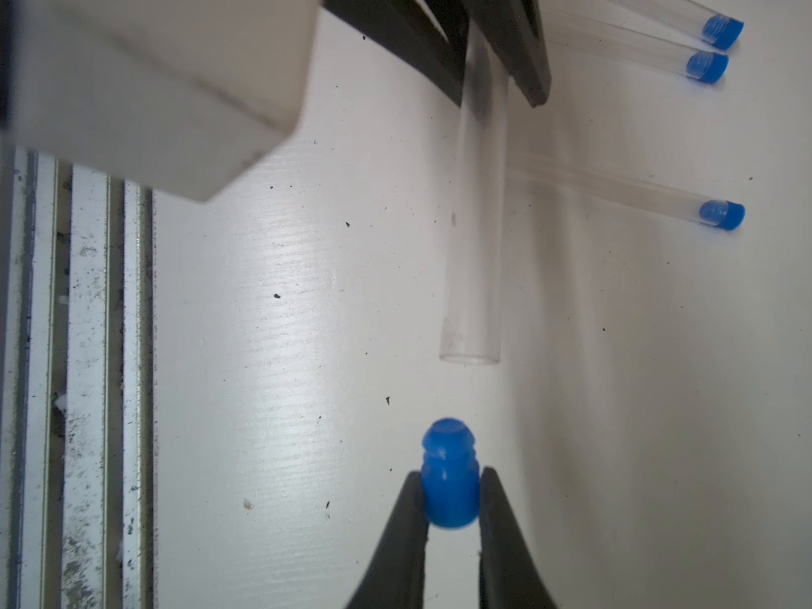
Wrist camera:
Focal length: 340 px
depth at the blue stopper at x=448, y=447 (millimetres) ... 89
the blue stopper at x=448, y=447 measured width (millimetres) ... 16
